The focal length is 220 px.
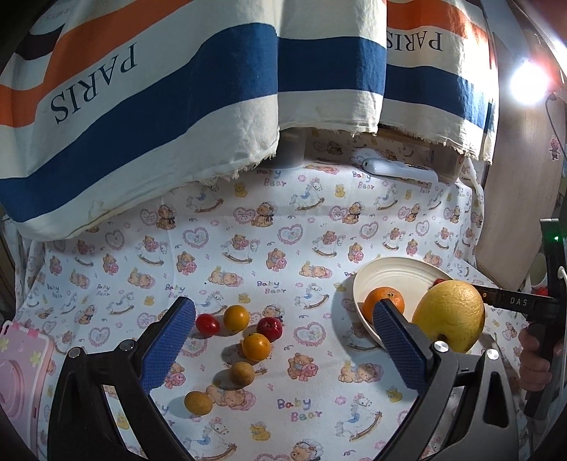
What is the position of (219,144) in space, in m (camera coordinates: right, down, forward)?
(-0.045, -0.065, 0.140)

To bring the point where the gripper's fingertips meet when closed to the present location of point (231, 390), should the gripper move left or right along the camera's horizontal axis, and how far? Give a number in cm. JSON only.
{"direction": "left", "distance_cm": 4.7}

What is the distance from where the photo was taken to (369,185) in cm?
28.9

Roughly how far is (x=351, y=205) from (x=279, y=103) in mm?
174

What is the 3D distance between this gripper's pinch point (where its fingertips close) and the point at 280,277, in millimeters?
176

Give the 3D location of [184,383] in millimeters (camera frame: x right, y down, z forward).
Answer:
(-94, 140, 157)

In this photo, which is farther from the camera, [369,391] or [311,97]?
[311,97]

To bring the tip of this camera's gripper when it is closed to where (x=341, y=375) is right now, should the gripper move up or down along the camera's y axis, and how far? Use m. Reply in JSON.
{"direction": "down", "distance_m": 0.102}

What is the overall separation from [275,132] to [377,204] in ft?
0.70

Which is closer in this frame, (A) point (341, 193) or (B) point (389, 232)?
(A) point (341, 193)

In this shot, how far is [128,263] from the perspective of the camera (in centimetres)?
26.4

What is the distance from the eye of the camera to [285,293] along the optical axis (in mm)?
280

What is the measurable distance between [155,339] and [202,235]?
223 mm

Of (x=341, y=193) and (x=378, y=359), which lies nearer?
(x=378, y=359)

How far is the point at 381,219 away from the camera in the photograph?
1.078 ft

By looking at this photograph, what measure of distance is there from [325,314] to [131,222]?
11.16 inches

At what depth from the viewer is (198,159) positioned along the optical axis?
154 millimetres

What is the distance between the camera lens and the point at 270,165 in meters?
0.27

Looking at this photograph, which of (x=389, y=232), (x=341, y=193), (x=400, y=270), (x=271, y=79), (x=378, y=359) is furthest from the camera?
(x=389, y=232)

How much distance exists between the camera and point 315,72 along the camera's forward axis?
0.18m

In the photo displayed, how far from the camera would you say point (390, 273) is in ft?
1.00

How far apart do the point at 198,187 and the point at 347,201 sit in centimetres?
20.0

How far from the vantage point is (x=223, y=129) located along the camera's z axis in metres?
0.13

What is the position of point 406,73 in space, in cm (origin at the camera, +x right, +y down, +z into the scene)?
(19.6, -25.9, 22.9)

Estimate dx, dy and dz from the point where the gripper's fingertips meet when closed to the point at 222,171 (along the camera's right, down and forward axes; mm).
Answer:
(-43, -82, 17)

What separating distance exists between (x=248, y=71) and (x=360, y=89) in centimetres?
11.9

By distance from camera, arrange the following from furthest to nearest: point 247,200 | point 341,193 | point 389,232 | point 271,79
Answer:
point 389,232 → point 341,193 → point 247,200 → point 271,79
